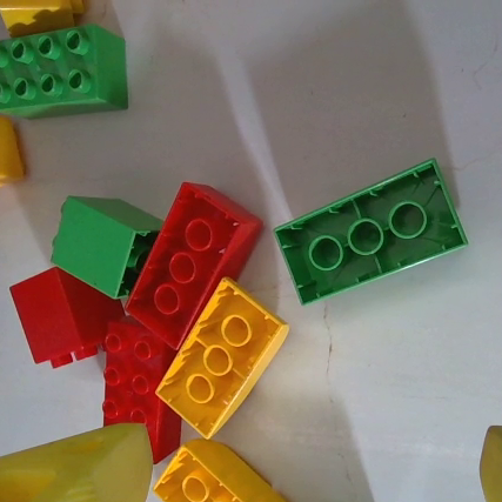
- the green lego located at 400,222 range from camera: 6.5 in
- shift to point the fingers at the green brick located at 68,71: left by 4.3 in / up by 2.5 in
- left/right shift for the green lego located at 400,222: right by 1.2 in
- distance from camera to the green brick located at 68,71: 8.0 in
